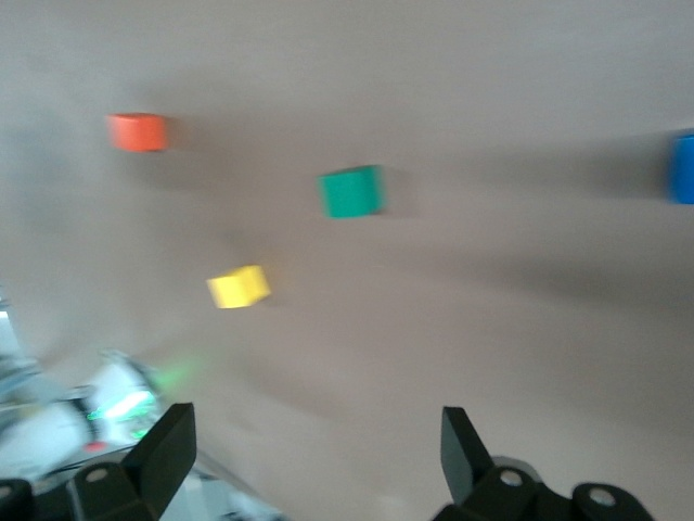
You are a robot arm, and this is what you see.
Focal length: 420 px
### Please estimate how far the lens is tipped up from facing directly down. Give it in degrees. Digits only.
39

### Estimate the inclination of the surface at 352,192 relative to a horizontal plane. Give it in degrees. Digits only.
2

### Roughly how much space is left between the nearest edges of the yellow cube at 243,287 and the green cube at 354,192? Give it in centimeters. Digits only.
17.7

